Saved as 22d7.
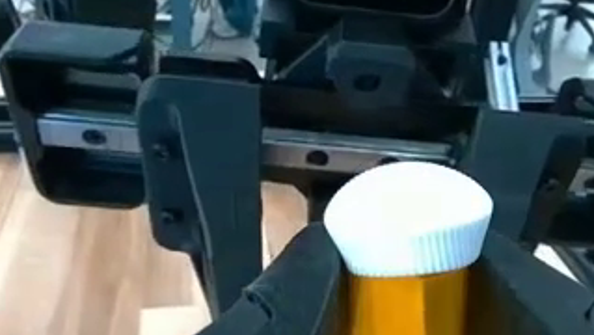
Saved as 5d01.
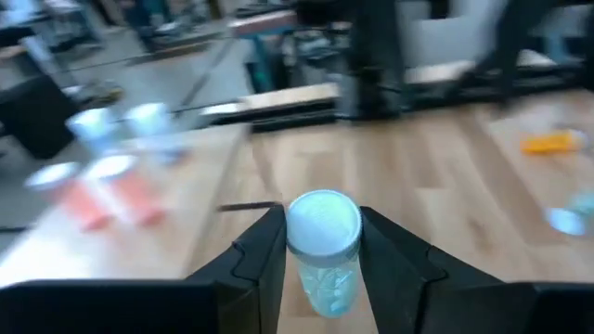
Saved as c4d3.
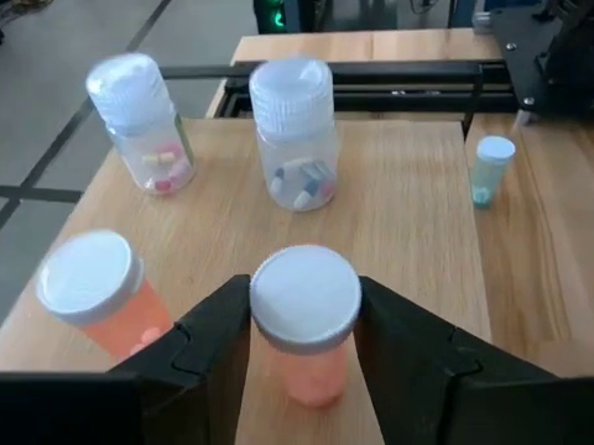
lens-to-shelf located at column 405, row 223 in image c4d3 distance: 17.7 centimetres.
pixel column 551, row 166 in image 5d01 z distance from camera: 39.8 centimetres.
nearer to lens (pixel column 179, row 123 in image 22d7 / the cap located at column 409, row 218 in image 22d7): The cap located at column 409, row 218 in image 22d7.
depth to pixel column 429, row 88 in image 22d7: 15.2 centimetres.
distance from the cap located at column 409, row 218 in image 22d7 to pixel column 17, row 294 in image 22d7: 37.3 centimetres.
